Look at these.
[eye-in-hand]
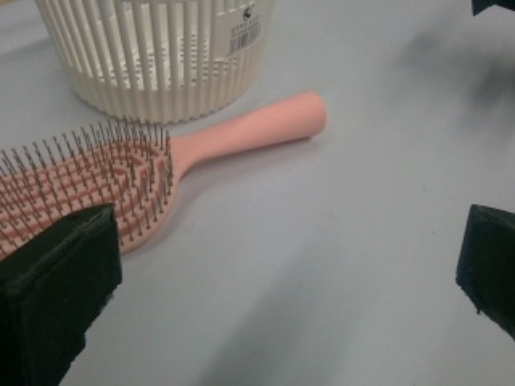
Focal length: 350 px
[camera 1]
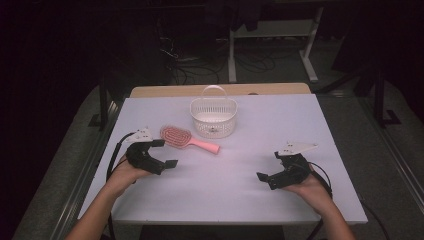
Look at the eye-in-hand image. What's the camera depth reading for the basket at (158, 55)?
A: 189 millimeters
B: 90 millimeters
A
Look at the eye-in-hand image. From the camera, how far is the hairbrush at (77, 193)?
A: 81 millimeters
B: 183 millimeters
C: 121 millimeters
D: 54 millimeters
B
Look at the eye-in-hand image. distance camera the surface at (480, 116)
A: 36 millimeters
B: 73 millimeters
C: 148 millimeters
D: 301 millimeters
D
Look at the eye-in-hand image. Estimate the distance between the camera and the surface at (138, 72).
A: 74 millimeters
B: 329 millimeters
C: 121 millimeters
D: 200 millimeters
D
